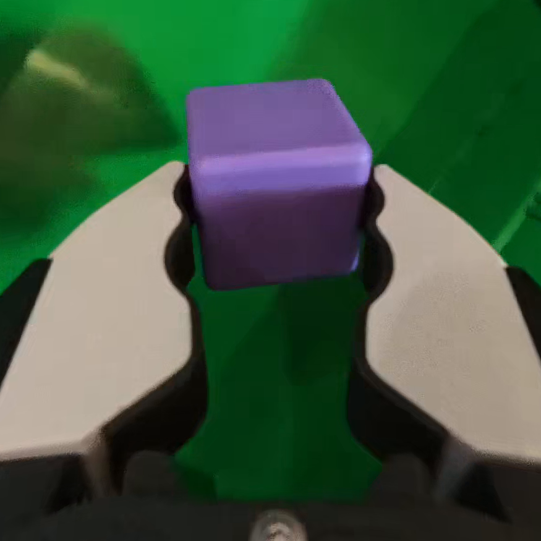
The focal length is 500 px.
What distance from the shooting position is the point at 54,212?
18.8 cm

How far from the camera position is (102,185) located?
18.8 cm

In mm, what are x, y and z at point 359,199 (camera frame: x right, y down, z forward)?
(22, -18, 117)

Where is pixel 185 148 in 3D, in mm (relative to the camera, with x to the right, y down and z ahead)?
(-32, -49, 189)

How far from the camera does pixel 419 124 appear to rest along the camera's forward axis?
0.685ft

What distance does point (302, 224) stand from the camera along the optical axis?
4.67 inches

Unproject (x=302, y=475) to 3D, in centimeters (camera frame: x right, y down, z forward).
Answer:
(1.2, 7.4, 20.0)

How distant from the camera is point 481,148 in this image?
0.207m

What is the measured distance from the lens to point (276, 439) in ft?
0.700

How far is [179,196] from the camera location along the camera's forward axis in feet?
0.379

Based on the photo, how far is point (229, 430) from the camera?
0.228m

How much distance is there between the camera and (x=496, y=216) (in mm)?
184
